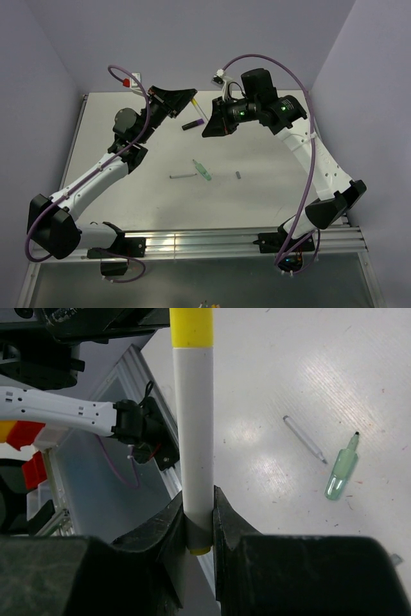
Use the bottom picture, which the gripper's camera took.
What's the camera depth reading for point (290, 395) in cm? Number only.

47.0

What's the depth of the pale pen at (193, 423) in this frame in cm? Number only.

8.6

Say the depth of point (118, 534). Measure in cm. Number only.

70.0

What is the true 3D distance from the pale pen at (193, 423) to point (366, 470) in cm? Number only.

39.8

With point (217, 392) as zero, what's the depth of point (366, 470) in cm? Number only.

-16.8

